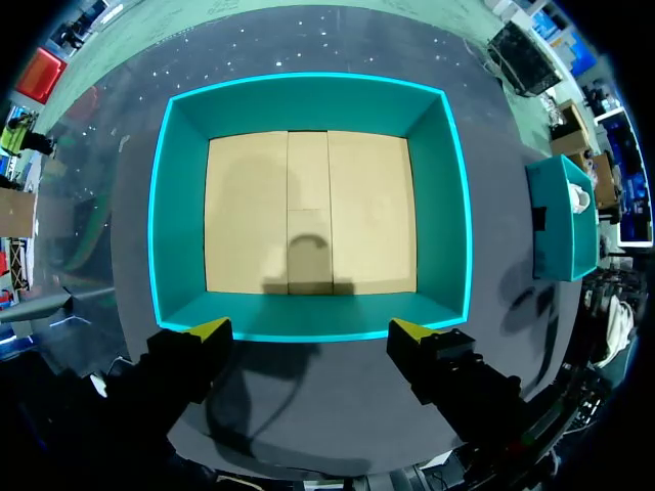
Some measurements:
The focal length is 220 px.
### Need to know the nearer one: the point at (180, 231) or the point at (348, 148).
the point at (180, 231)

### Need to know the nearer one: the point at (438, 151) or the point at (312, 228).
the point at (438, 151)

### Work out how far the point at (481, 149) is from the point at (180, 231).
0.59 metres

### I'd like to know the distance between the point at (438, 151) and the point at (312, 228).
0.22 metres

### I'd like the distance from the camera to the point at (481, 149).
0.34 metres

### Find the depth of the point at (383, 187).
0.34 metres

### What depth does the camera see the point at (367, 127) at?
0.31 metres

